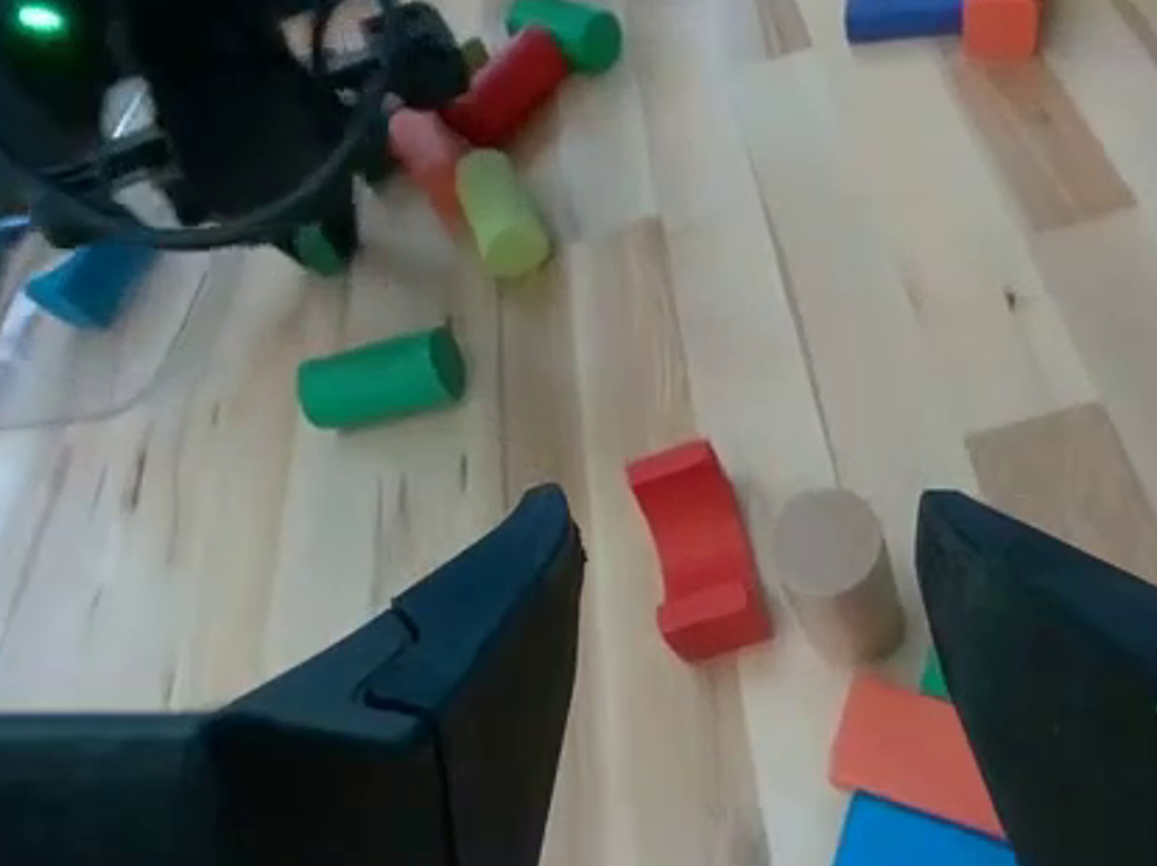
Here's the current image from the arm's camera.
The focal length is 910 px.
Estimate the plain wooden cylinder's real width, not how big it looks in the image. Tell me briefly.
=> My estimate is 27 millimeters.
Depth of the plain wooden cylinder from the viewer? Tell me briefly.
=> I'd say 227 millimeters.
